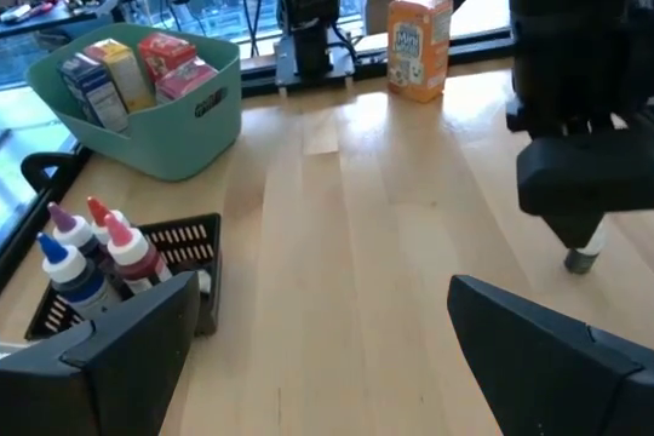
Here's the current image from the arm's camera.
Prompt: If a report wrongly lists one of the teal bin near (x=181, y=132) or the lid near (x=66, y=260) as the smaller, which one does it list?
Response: the teal bin

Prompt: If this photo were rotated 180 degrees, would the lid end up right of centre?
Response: yes

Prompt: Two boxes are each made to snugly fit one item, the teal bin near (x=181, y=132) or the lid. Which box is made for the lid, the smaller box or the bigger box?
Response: the smaller box

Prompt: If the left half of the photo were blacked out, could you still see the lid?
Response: no

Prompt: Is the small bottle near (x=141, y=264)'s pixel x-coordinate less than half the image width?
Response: yes

